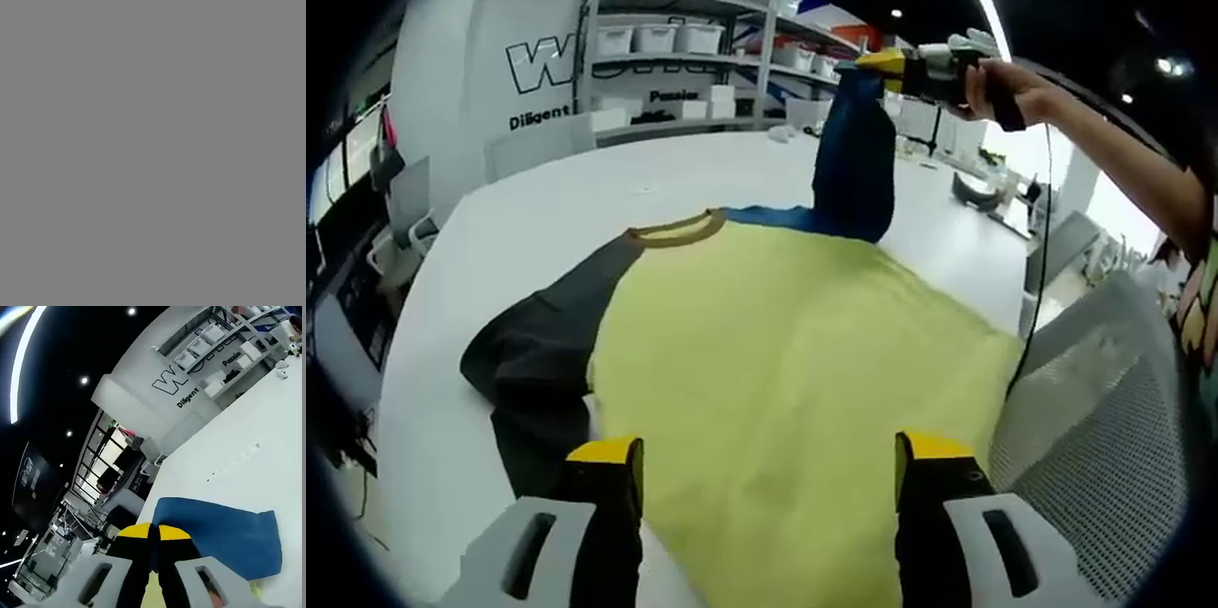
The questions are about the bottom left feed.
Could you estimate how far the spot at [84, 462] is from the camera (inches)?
177.9 in
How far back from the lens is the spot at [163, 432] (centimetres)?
259.7 cm
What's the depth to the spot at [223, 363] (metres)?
1.693 m
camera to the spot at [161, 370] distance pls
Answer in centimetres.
212.7 cm
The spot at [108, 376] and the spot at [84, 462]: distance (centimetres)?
331.2 cm
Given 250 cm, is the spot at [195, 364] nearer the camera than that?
Yes
